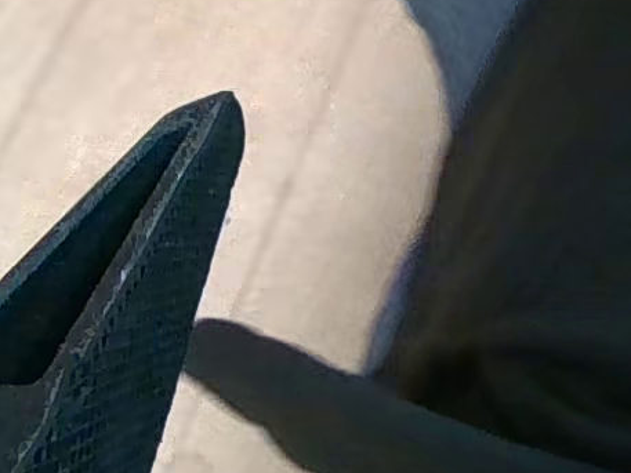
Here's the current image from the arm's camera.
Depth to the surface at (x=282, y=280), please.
Close to 27.9 in.
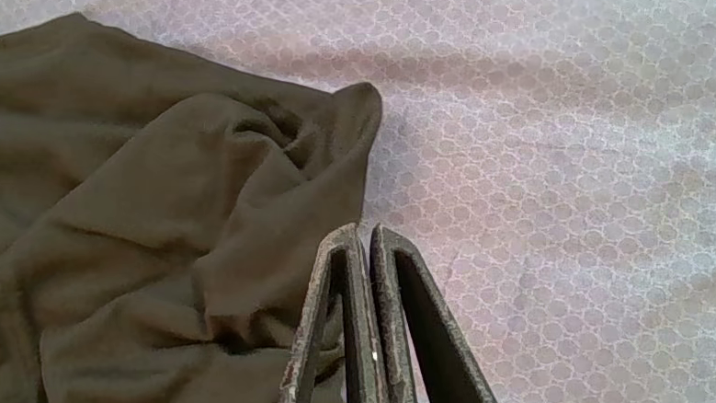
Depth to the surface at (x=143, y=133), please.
Close to 9.4 in.
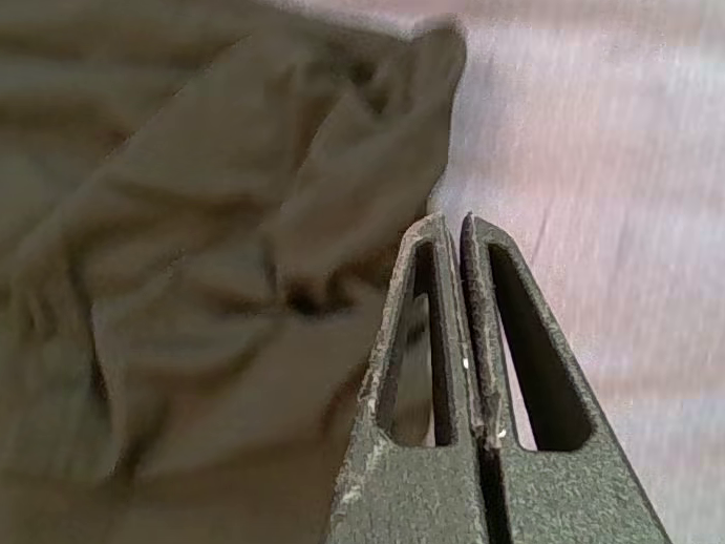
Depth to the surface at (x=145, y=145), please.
Close to 9.8 in.
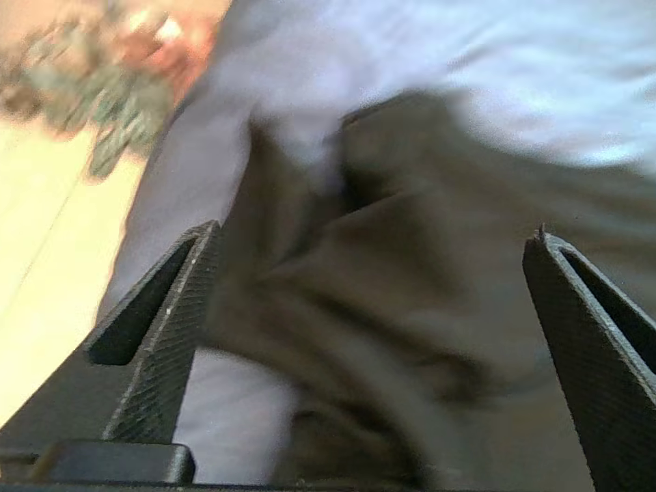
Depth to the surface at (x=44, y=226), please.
Close to 31.0 in.
